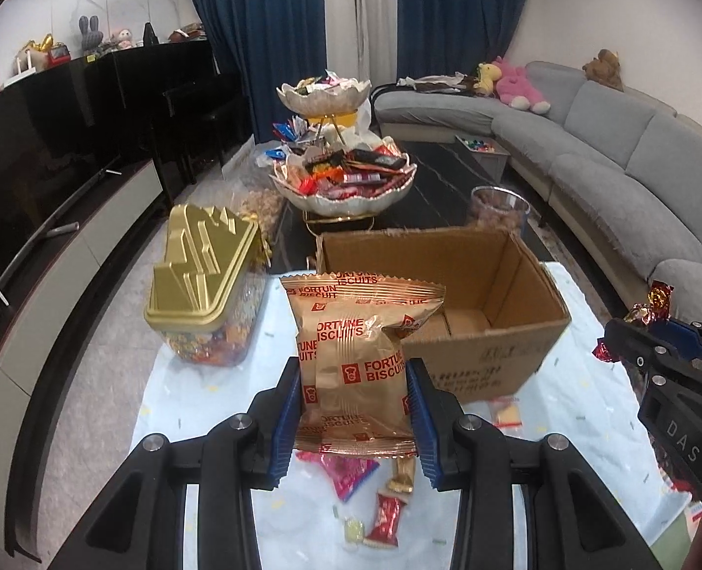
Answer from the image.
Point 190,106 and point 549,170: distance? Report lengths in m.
1.968 m.
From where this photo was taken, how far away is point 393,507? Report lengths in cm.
23.5 cm.
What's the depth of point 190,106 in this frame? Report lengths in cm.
140.5 cm.
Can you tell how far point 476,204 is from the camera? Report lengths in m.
0.402 m.
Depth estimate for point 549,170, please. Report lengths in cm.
108.3 cm.
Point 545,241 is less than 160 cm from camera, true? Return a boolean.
True
